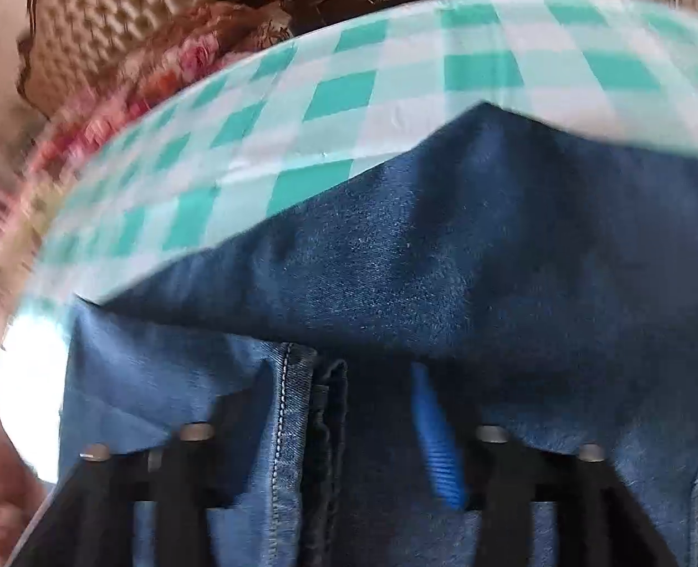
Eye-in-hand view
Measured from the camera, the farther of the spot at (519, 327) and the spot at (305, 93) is the spot at (305, 93).
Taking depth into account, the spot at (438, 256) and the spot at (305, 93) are 223 millimetres apart.
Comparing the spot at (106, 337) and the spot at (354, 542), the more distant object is the spot at (106, 337).
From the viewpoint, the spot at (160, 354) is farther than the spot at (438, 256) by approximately 35 millimetres.
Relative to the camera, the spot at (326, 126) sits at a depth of 232 millimetres.
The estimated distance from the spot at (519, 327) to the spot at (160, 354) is 174 millimetres.
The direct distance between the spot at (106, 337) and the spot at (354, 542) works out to 198 millimetres.
